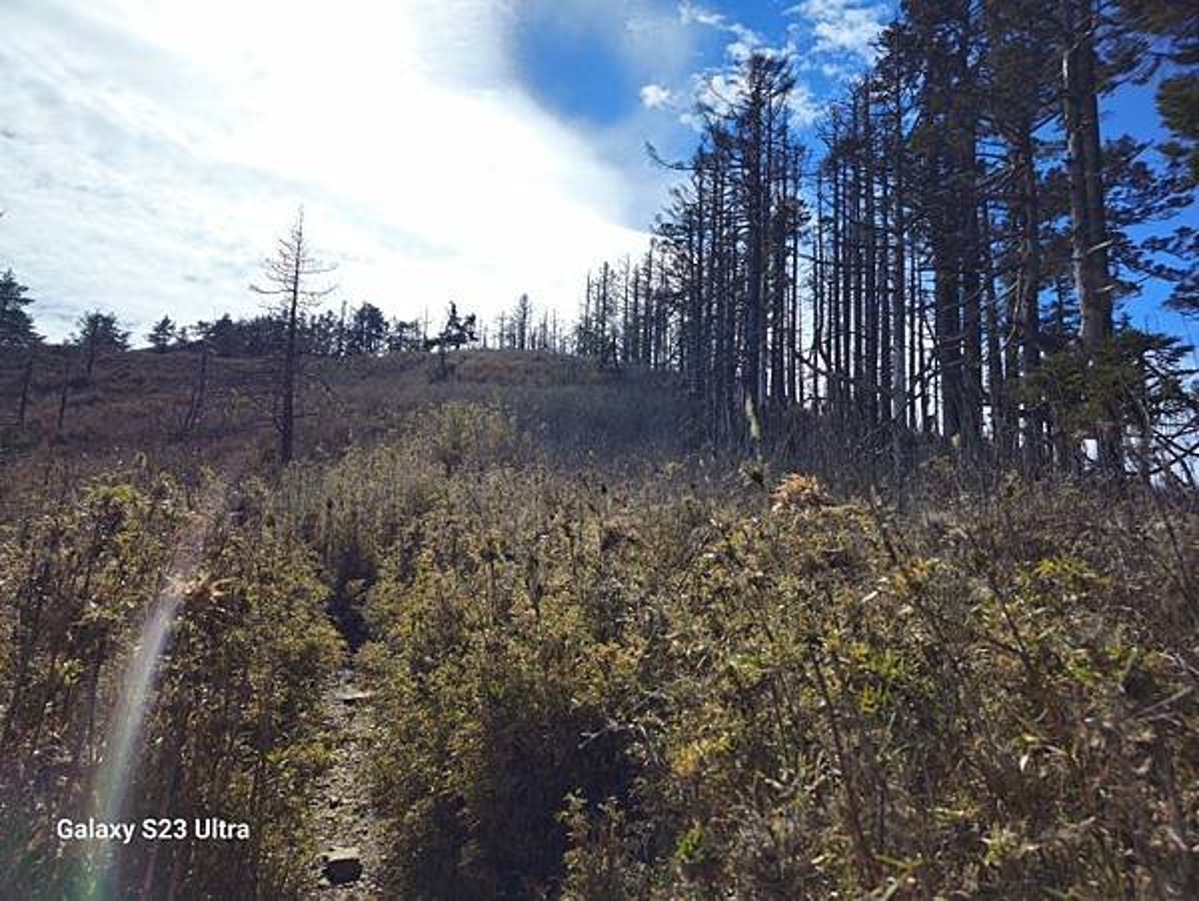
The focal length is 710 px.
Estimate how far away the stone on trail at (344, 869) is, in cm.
346.0
